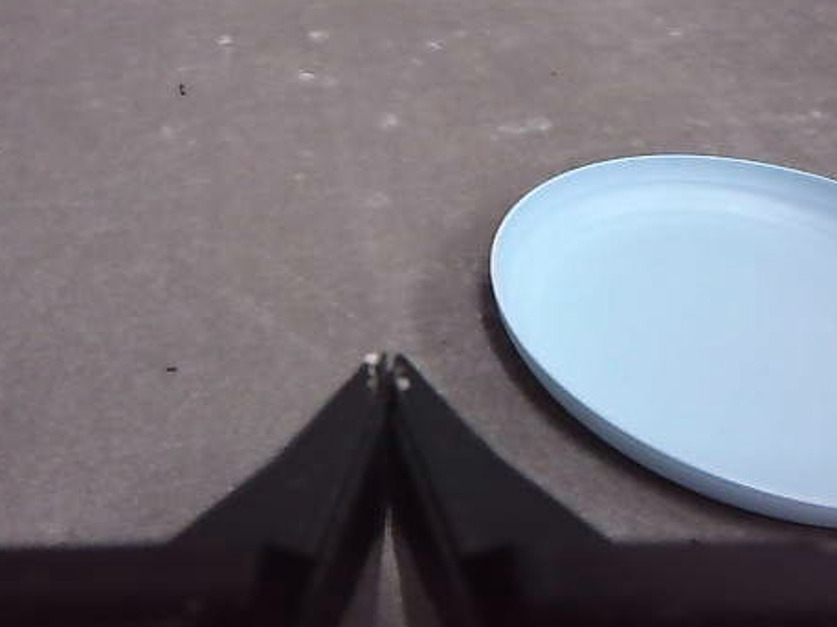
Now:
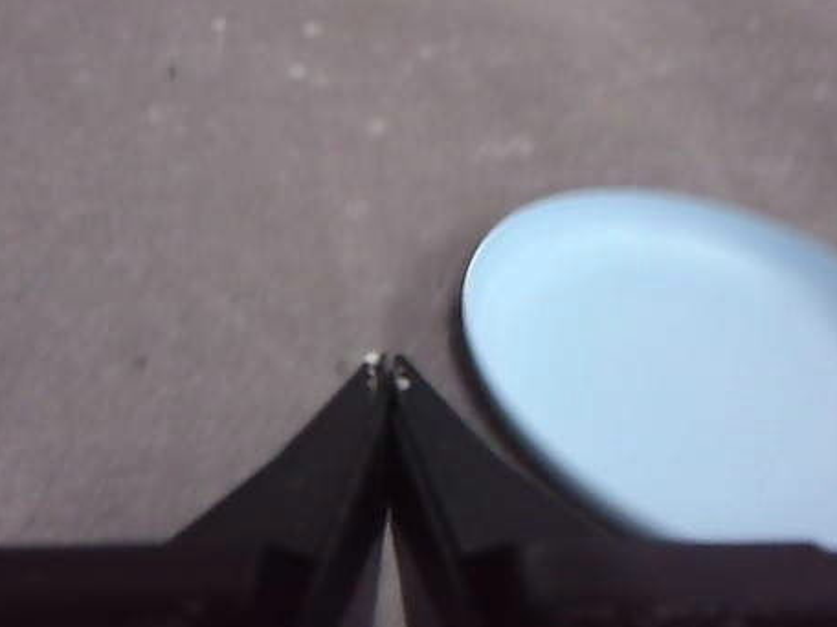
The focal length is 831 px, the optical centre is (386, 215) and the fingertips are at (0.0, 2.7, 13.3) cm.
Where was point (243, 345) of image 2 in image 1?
[272, 343]
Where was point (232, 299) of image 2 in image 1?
[257, 299]
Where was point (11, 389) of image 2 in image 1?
[43, 407]
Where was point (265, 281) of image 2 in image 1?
[289, 279]
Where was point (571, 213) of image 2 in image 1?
[595, 182]
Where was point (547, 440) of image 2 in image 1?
[590, 409]
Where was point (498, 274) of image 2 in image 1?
[524, 248]
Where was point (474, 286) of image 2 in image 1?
[500, 263]
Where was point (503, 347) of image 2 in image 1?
[536, 317]
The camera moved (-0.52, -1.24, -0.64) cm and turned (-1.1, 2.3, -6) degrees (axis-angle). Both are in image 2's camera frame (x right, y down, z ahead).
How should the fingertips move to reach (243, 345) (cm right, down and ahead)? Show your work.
Same point in image 1: (272, 343)
Lens distortion: small
Corrected for the turn = (272, 343) rotated by (1.1, -2.3, 6) degrees = (226, 313)
Shift in y = 313 - 345 = -32 px
Pixels from centre = 313 - 215 = 98 px
Depth = (focal length × move down - pixels from centre × move ahead) / shift = (831 × (-1.24) - 98 × (-0.64)) / (-32) = (-1030.44 - (-62.72)) / (-32) = -967.72 / (-32) = 30.2 cm
Right of the camera = (x - centre x) × depth / focal length = (243 - 386) × 30.2 / 831 = -5.2 cm
Down from the camera = (y - centre y) × depth / focal length = (345 - 215) × 30.2 / 831 = 4.7 cm
Offset = (right, down, depth) - fingertips = (-5.2, 4.7, 30.2) - (0.0, 2.7, 13.3) = (-5.2, 2.0, 16.9) cm
Is that point where the fingertips would close? no
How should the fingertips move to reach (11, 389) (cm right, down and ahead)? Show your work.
Same point in image 1: (43, 407)
Lens distortion: small
Corrected for the turn = (43, 407) rotated by (1.1, -2.3, 6) degrees = (-13, 354)
Shift in y = 354 - 389 = -35 px
Pixels from centre = 354 - 215 = 139 px
Depth = (focal length × move down - pixels from centre × move ahead) / shift = (831 × (-1.24) - 139 × (-0.64)) / (-35) = (-1030.44 - (-88.96)) / (-35) = -941.48 / (-35) = 26.9 cm
Right of the camera = (x - centre x) × depth / focal length = (11 - 386) × 26.9 / 831 = -12.1 cm
Down from the camera = (y - centre y) × depth / focal length = (389 - 215) × 26.9 / 831 = 5.6 cm
Offset = (right, down, depth) - fingertips = (-12.1, 5.6, 26.9) - (0.0, 2.7, 13.3) = (-12.1, 2.9, 13.6) cm
Is that point where the fingertips would close? no
